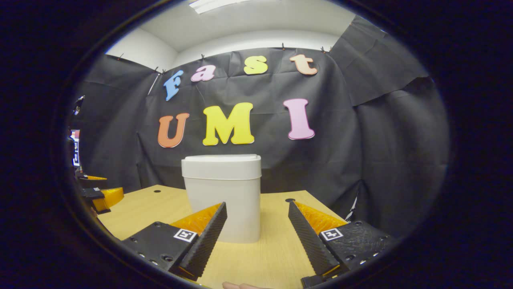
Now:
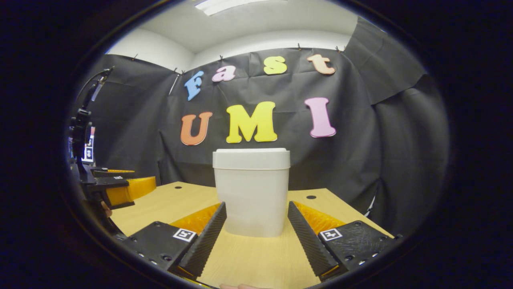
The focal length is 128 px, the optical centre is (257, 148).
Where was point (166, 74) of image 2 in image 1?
[146, 74]
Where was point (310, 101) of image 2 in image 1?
[288, 102]
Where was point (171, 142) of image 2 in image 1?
[148, 144]
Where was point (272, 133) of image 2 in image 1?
[249, 136]
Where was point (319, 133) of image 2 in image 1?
[297, 135]
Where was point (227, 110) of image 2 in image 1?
[204, 111]
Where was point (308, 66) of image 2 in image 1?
[289, 67]
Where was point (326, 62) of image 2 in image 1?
[309, 63]
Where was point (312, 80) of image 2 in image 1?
[292, 81]
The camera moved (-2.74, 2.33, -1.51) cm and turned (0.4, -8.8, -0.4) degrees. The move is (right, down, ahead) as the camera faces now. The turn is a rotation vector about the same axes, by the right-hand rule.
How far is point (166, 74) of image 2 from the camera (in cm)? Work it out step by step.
In image 1: (146, 74)
Lens distortion: too large to triangulate
Depth by eye ≈ 79.3 cm
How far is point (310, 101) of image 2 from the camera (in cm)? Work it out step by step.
In image 1: (288, 102)
Lens distortion: too large to triangulate
Depth by eye ≈ 74.8 cm
